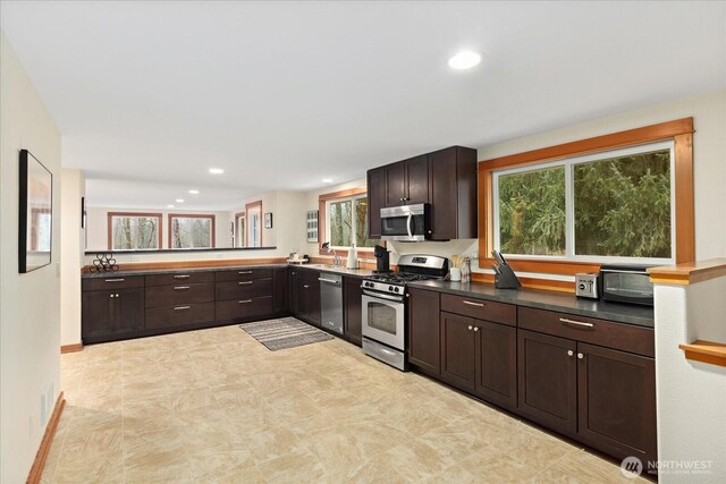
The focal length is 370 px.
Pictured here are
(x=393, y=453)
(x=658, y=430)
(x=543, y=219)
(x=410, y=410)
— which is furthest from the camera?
(x=543, y=219)

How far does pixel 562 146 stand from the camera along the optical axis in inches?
122

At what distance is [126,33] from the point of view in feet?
5.35

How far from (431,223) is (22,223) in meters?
3.18

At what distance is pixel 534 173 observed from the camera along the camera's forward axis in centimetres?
345

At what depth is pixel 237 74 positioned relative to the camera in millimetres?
2064

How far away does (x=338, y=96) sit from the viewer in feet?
7.92

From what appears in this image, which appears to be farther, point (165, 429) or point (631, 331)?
point (165, 429)

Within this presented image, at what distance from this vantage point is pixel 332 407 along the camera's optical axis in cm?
295

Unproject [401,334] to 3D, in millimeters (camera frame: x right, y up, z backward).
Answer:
(381, -932, -3746)

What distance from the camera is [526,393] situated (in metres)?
2.63

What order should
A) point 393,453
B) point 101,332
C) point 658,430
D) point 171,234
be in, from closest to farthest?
point 658,430 < point 393,453 < point 101,332 < point 171,234

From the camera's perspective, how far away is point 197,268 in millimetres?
5637

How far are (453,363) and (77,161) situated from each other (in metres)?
4.53

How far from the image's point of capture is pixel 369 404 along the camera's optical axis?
3.00m

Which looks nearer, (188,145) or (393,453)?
(393,453)

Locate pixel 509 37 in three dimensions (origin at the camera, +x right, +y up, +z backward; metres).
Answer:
(0.67, 0.93, -1.71)

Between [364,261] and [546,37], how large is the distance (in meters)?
4.06

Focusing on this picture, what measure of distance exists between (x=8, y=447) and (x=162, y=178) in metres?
4.42

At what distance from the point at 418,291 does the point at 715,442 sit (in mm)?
2217

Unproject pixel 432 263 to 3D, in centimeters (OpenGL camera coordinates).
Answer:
(79, -24, -423)

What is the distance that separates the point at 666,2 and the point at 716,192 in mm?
1436

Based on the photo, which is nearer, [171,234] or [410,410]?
[410,410]
